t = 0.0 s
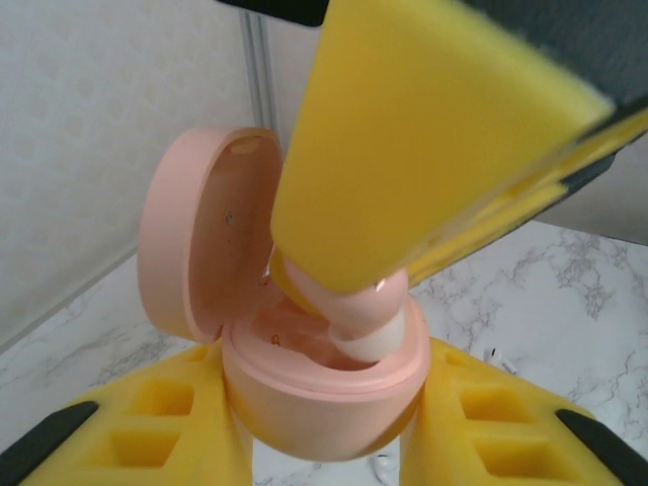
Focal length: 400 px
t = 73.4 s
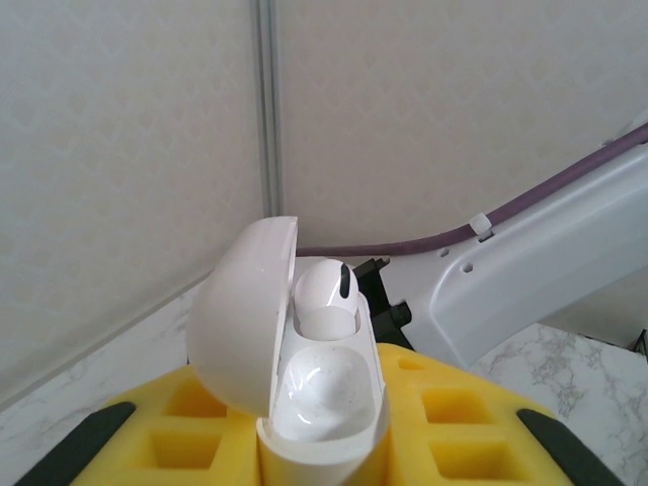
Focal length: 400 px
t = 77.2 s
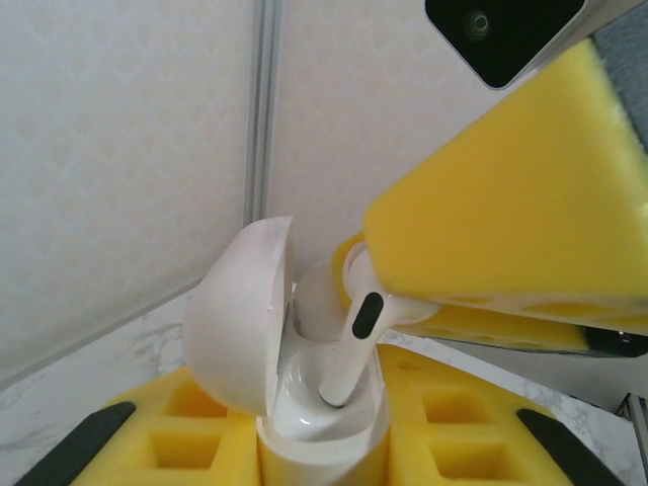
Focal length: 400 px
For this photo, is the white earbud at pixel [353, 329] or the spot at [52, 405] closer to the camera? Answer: white earbud at pixel [353, 329]
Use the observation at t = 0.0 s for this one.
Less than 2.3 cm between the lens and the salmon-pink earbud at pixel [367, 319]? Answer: No
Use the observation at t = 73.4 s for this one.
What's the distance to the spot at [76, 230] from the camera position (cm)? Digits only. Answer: 53.4
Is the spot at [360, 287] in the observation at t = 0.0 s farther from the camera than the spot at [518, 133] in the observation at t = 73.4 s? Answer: No
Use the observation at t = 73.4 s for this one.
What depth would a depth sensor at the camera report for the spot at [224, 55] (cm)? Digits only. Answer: 68.3
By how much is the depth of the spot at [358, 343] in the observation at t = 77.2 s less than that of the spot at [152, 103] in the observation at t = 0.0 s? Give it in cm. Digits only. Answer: 51.5
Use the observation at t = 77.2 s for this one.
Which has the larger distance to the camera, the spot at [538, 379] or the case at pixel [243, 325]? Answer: spot at [538, 379]
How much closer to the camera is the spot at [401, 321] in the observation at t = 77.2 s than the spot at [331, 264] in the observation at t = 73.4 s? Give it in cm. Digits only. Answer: 2.5
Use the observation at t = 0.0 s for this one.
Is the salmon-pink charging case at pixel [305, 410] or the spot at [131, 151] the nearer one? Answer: salmon-pink charging case at pixel [305, 410]
